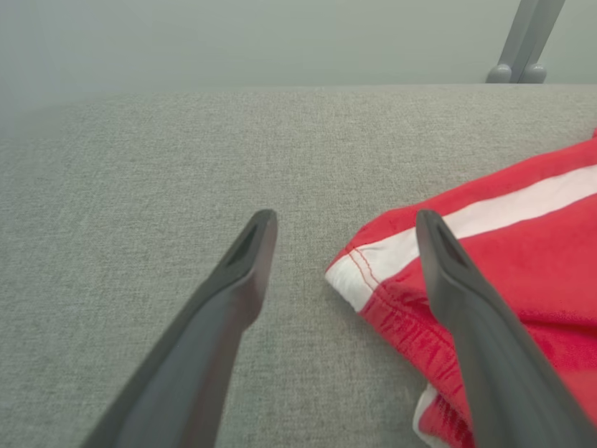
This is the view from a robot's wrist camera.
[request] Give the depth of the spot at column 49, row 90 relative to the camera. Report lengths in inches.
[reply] roughly 23.5 in
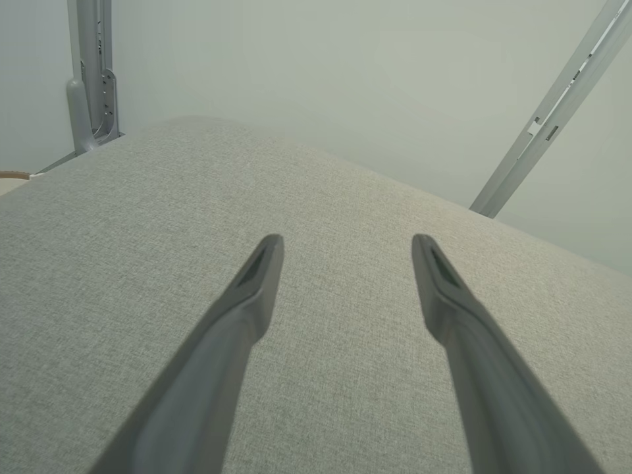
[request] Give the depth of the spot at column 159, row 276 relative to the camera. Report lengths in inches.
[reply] roughly 9.6 in
